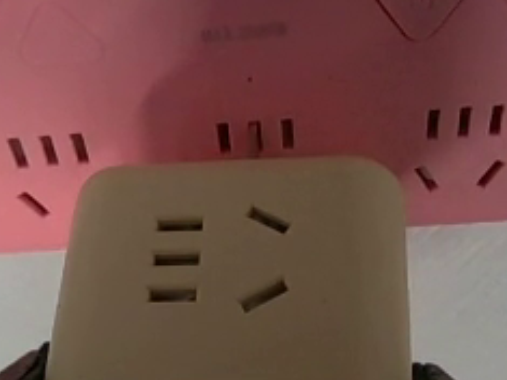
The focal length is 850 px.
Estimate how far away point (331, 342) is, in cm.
12.2
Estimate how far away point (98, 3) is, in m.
0.146
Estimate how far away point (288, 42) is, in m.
0.153
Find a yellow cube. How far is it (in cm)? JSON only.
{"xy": [234, 292], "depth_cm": 12.8}
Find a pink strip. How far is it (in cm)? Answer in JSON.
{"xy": [126, 44], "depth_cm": 15.2}
